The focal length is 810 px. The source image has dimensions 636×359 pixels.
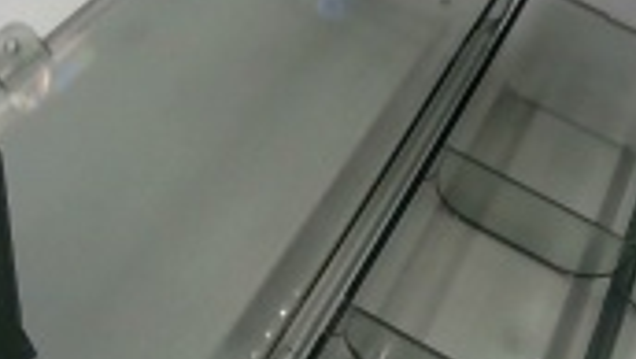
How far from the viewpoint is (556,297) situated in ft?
0.76

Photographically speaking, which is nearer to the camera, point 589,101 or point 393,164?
point 393,164

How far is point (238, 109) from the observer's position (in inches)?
9.98

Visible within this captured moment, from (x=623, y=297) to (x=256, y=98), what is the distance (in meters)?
0.12

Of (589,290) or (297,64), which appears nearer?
(589,290)

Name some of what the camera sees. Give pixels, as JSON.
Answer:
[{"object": "clear box", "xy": [549, 320]}]

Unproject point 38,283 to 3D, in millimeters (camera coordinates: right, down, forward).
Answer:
(-72, 27, 209)

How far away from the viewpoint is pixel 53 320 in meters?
0.20

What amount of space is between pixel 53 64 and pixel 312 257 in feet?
0.34

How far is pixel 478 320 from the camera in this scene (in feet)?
0.73

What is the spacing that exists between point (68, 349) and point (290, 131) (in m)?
0.09

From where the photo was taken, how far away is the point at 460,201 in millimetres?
237

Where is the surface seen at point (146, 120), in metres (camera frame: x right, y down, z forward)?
(-0.052, -0.018, 0.245)

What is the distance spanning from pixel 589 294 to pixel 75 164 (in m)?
0.15

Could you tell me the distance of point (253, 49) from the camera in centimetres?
26.9

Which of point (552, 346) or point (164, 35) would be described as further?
point (164, 35)

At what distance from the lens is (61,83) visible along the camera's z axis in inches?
9.75

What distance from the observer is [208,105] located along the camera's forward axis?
0.25 metres
